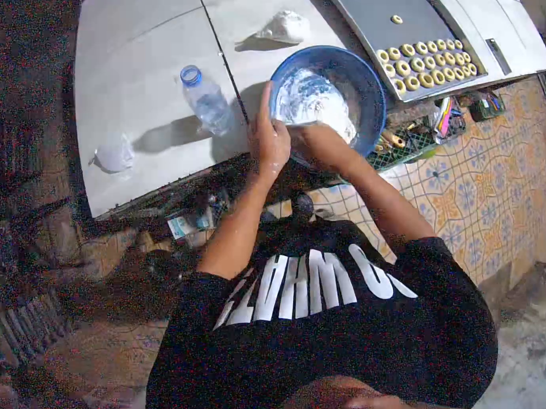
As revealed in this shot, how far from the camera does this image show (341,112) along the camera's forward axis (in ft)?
1.703

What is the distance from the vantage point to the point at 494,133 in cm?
137.6

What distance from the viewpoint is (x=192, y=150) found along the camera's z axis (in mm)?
547

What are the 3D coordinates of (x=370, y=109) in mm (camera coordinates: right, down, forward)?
(234, -224, 516)

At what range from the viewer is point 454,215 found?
1.459 meters

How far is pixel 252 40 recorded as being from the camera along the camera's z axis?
52.7 centimetres

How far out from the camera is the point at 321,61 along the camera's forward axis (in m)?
0.473

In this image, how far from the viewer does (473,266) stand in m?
1.489

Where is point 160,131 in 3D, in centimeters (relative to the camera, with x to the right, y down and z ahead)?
(-28.9, -18.5, 55.6)

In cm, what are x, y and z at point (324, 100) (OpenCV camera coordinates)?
(11.8, -23.5, 50.8)

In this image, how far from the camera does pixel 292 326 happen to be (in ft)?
0.868

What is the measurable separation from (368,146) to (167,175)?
491mm

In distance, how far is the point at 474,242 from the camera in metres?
1.456
